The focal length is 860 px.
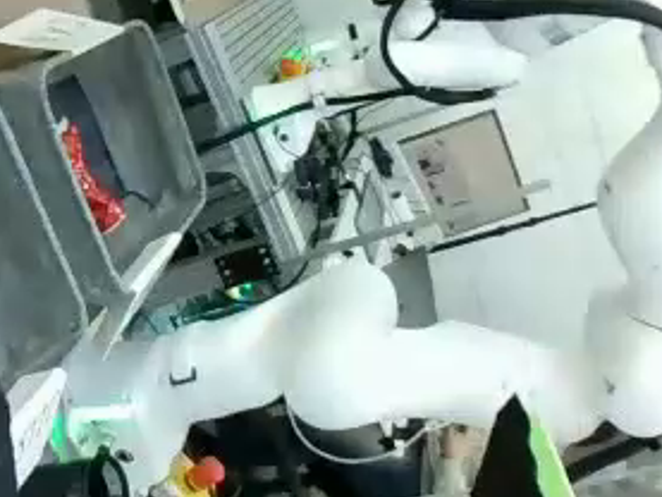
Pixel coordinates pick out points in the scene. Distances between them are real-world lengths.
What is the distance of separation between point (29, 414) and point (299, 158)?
5.633 feet

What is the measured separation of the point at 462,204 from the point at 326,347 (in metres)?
2.092

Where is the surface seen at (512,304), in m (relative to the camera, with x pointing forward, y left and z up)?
(3.586, -0.771, -0.234)

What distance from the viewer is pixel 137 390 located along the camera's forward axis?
95.6cm

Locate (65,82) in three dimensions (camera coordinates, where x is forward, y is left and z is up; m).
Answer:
(0.902, 0.288, 0.184)

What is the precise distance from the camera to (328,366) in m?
0.907

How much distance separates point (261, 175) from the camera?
2085 millimetres

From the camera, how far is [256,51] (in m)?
2.275

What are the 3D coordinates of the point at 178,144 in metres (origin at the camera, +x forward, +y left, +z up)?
(0.998, 0.179, 0.123)

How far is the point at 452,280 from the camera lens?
3.601 metres

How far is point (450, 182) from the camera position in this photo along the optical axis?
291.8 centimetres

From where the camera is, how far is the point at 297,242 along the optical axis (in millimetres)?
2181

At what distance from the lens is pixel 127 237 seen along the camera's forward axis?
0.920 metres

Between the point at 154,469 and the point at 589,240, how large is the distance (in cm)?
276.4

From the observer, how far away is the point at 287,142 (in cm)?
219.6
